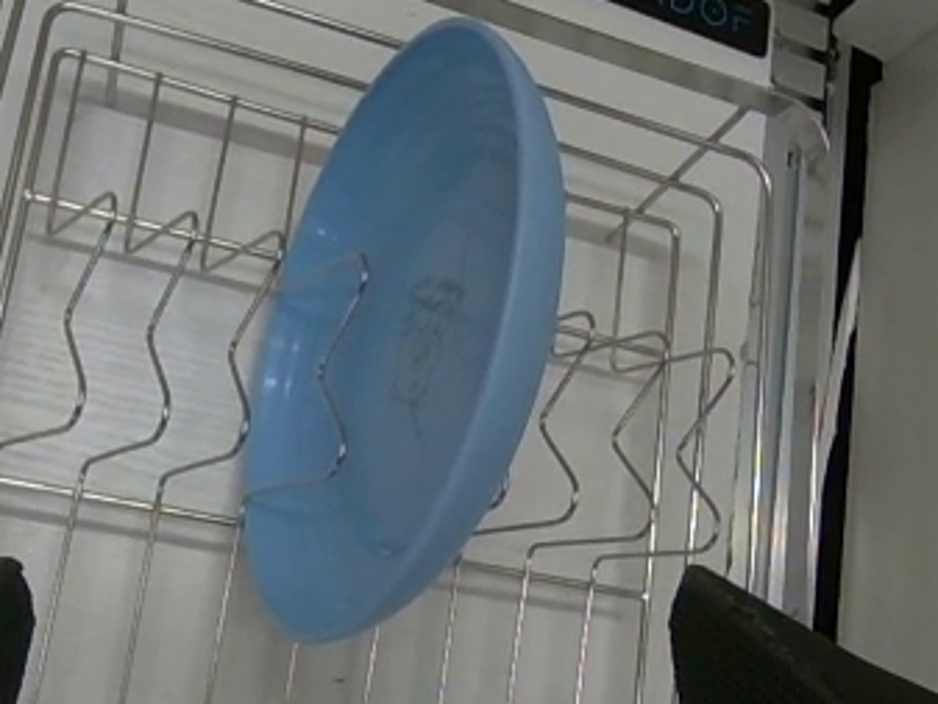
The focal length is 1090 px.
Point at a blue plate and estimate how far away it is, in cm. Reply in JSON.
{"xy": [407, 340], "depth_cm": 36.3}
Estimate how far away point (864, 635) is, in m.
0.54
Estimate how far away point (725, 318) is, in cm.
52.4
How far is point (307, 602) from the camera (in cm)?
34.2
